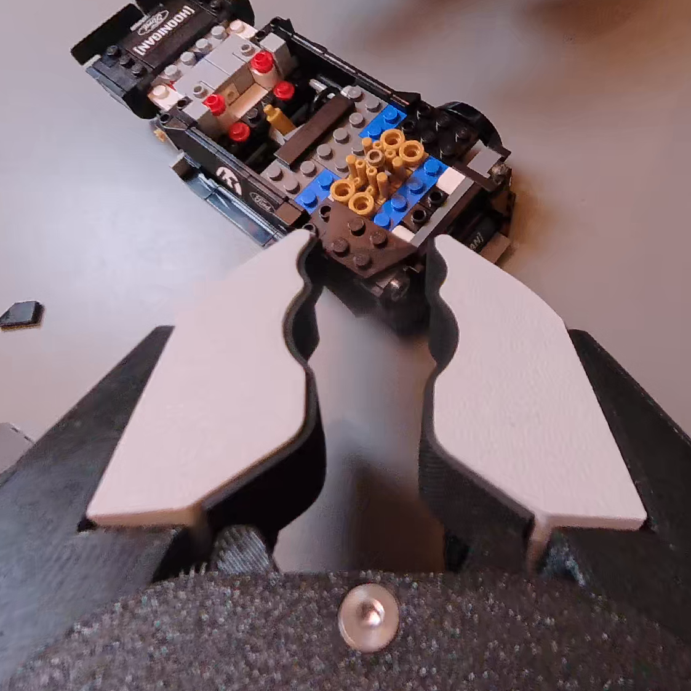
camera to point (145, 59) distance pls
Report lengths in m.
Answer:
0.176 meters
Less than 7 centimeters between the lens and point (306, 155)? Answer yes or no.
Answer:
No
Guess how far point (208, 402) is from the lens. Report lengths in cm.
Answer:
8.1 centimeters
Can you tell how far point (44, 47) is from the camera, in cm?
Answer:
22.7 centimeters
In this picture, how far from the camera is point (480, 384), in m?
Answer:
0.082 meters
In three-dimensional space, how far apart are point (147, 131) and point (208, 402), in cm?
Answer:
17.0 centimeters
